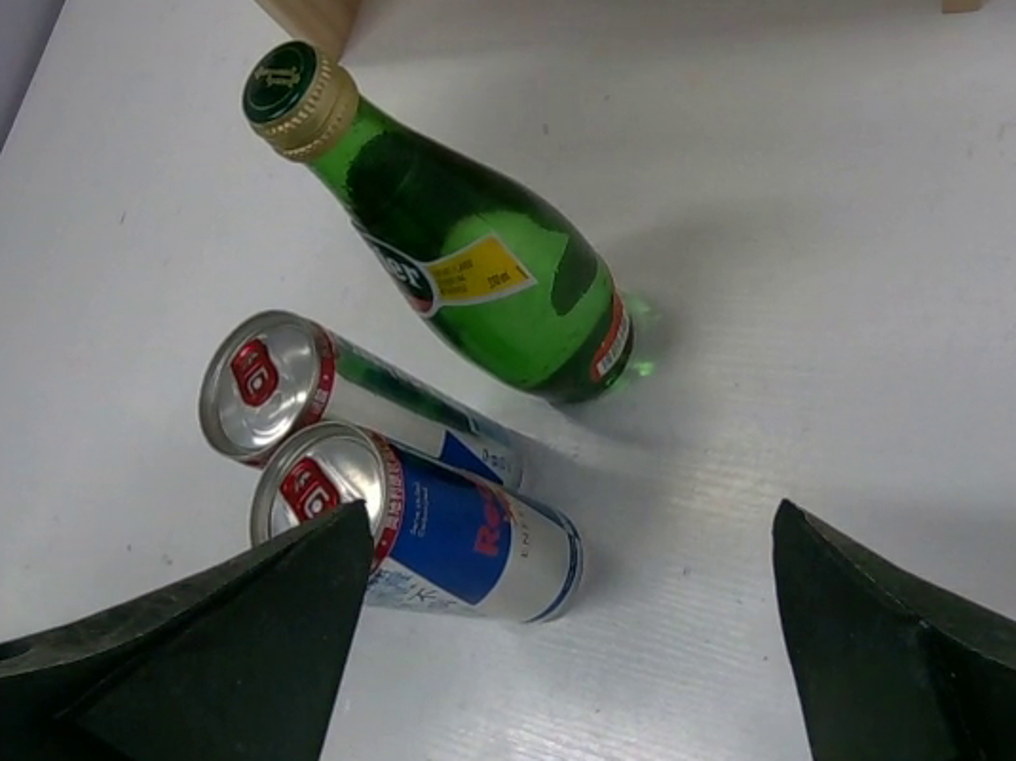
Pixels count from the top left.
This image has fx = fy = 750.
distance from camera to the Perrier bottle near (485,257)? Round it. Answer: ~24 cm.
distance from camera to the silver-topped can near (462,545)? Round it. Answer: ~24 cm.
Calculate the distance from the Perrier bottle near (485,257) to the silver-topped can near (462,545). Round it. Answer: ~9 cm.
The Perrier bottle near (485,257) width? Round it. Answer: ~5 cm.
